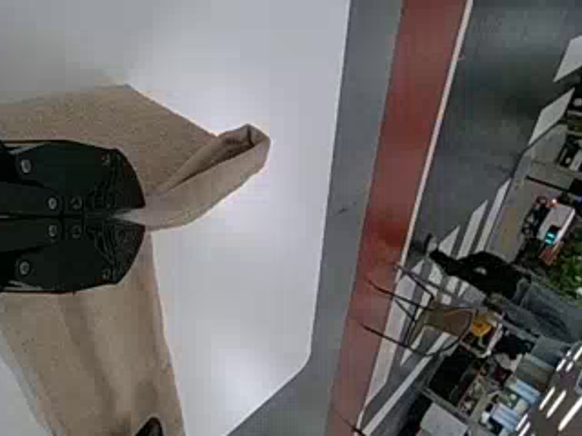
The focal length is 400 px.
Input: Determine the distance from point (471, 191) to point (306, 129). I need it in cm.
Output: roughly 448.7 cm
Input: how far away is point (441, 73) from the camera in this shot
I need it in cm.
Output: roughly 281.0 cm
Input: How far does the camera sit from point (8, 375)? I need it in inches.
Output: roughly 14.9 in
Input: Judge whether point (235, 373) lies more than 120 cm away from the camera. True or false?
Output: false
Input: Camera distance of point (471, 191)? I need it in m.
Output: roughly 4.565 m
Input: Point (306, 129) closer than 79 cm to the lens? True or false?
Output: true
